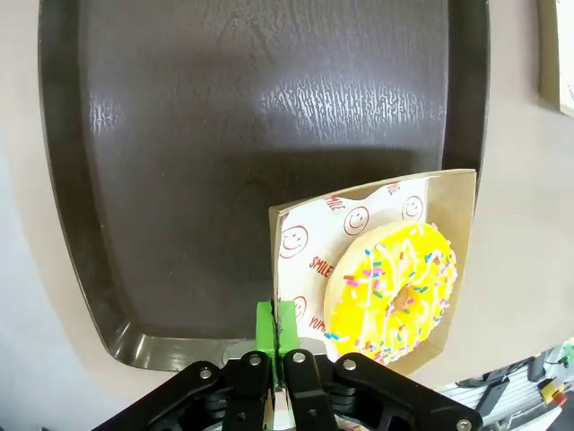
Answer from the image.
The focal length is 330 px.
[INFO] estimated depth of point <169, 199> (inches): 8
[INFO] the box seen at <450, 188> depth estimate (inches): 7
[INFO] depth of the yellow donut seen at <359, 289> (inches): 6
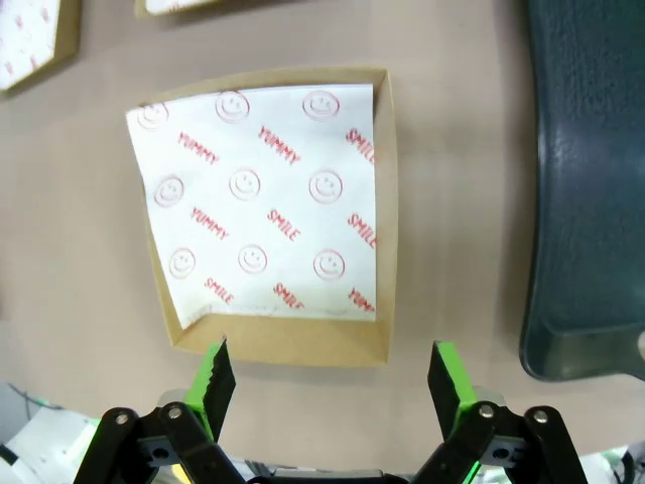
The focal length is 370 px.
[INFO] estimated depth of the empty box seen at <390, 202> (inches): 7
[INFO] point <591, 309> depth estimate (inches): 7
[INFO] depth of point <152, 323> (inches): 9
